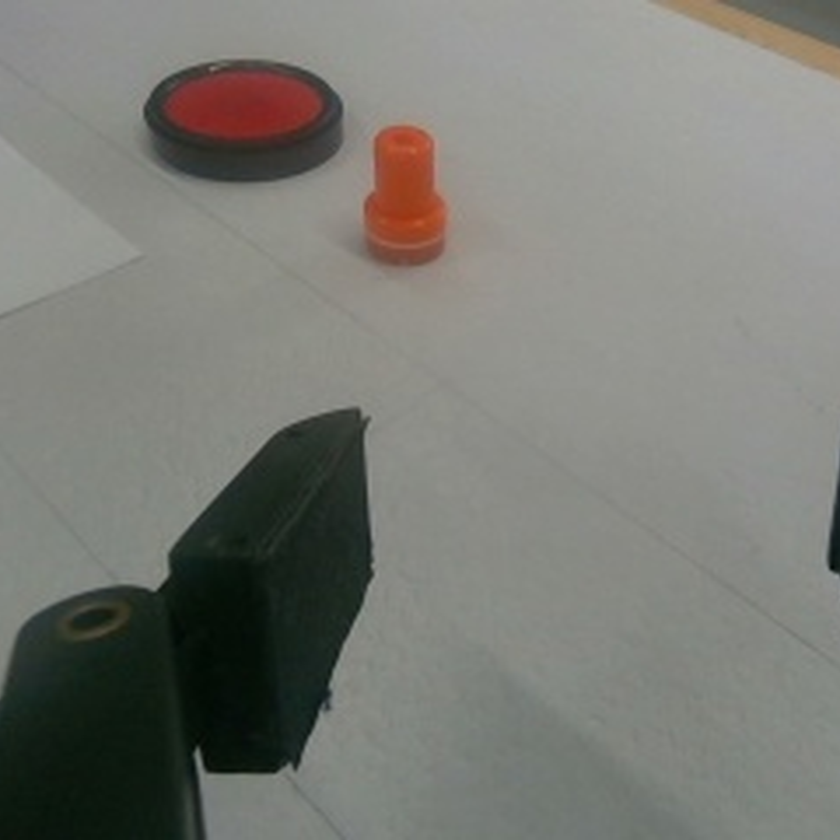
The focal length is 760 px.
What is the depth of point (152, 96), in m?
0.275
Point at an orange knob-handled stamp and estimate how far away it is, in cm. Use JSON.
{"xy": [404, 204], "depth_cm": 23.1}
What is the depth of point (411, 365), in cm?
21.3
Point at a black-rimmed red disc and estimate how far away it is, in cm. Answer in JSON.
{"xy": [239, 113], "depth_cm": 27.3}
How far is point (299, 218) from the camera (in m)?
0.254
